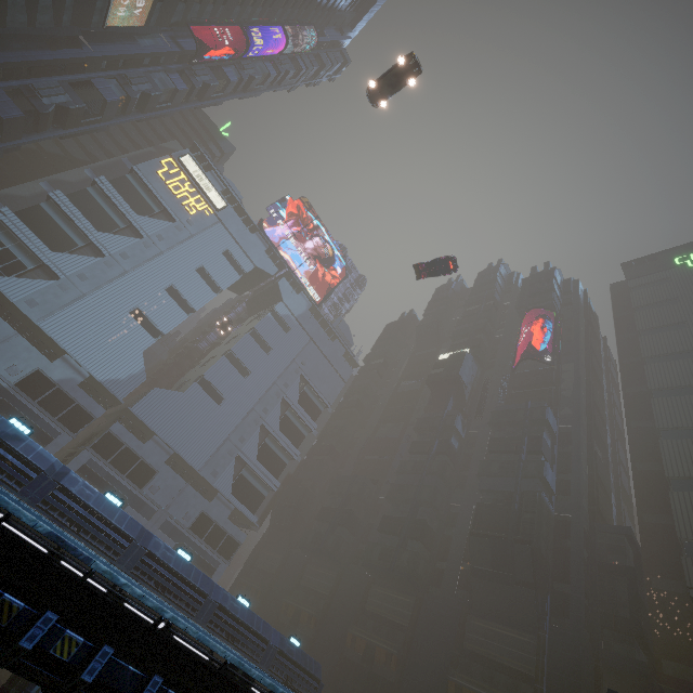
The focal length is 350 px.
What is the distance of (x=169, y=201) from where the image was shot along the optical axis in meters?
52.6

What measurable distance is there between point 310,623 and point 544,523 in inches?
1150

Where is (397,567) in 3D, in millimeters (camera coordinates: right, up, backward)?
(5548, -23885, -37375)

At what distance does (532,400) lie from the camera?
48.8 meters

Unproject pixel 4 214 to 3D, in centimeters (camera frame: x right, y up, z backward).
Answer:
(-3799, 1463, -3853)

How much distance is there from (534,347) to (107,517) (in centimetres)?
5933

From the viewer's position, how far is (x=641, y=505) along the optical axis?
1377 inches

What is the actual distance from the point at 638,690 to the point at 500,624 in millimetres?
10549

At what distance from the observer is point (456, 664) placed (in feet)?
99.9

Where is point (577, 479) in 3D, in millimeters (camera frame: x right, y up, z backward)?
(25061, -14379, -37562)

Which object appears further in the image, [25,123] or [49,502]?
[25,123]

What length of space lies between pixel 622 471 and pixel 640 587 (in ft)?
79.5

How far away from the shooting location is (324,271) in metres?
73.6

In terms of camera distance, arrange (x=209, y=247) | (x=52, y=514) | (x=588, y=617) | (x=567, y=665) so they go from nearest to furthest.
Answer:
(x=52, y=514) → (x=567, y=665) → (x=588, y=617) → (x=209, y=247)

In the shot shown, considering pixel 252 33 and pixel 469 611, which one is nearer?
pixel 469 611

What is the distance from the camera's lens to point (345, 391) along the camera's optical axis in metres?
74.7

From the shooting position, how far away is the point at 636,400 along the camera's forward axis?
44.1 meters

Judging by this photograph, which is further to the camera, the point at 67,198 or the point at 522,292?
the point at 522,292

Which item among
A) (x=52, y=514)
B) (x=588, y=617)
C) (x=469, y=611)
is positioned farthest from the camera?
(x=469, y=611)

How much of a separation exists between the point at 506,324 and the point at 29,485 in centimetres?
7116

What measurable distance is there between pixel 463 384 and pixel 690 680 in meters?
35.8

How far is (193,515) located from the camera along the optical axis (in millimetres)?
45406

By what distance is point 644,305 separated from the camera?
170 ft
